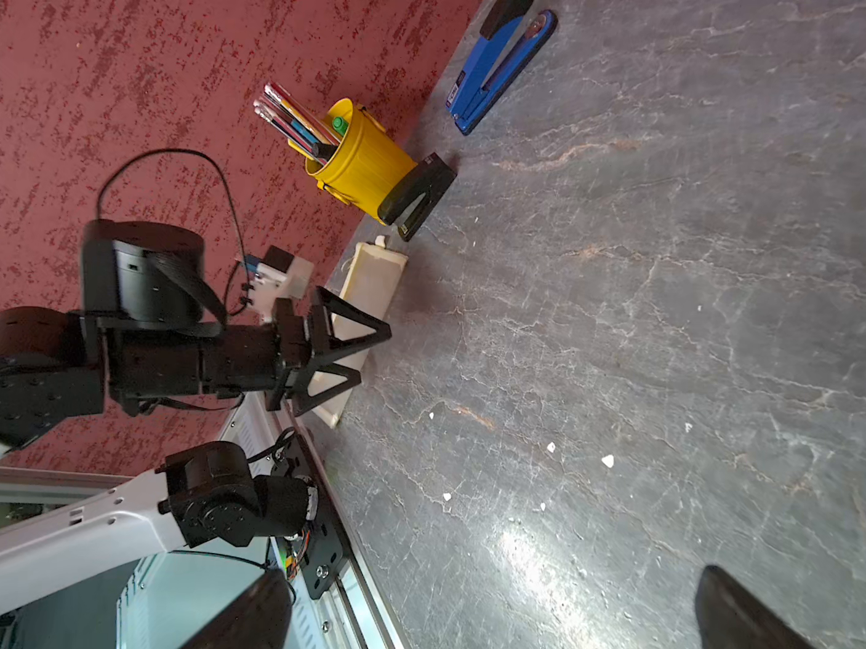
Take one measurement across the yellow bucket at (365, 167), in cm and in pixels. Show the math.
Actual size ≈ 9.7 cm
Opposite edges: (334, 195), (380, 125)
Apparent size = sqrt((380 - 334)^2 + (195 - 125)^2) = 84 px
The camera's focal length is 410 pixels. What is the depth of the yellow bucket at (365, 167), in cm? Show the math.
Distance from the camera = focal length * actual size / apparent size = 410 * 9.7 / 84 = 47.3 cm
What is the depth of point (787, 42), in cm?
30.7
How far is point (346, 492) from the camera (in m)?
0.477
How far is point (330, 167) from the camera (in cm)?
47.7
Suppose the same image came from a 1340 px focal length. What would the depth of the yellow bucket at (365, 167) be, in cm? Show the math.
Distance from the camera = focal length * actual size / apparent size = 1340 * 9.7 / 84 = 154.7 cm
